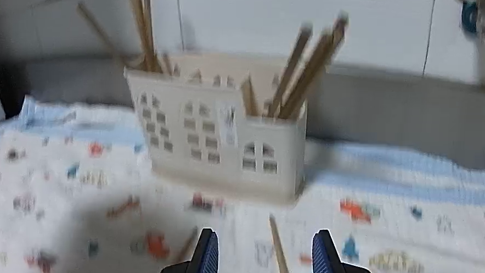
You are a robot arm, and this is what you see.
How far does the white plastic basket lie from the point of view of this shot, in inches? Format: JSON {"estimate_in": 13.4}
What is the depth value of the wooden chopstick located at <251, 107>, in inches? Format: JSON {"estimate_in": 14.7}
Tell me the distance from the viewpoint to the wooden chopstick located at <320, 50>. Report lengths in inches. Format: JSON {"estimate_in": 8.3}
